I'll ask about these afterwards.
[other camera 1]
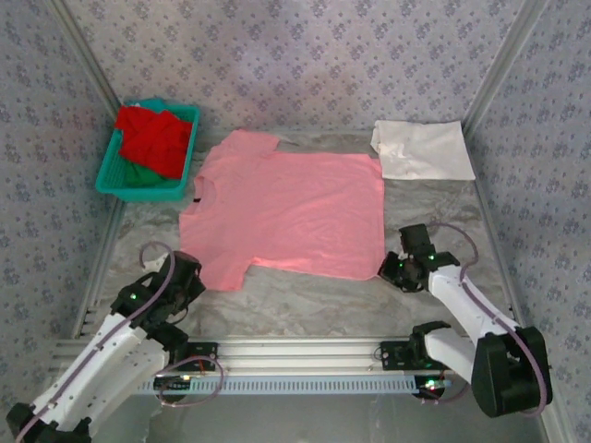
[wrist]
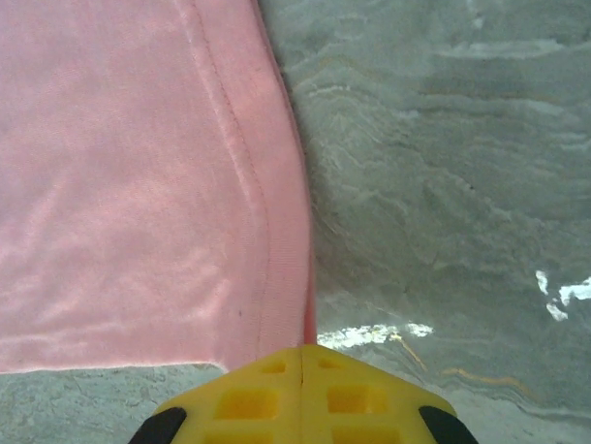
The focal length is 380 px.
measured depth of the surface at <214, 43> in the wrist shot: 0.109 m.
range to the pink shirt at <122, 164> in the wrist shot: 0.133 m.
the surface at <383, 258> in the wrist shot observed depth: 0.108 m.
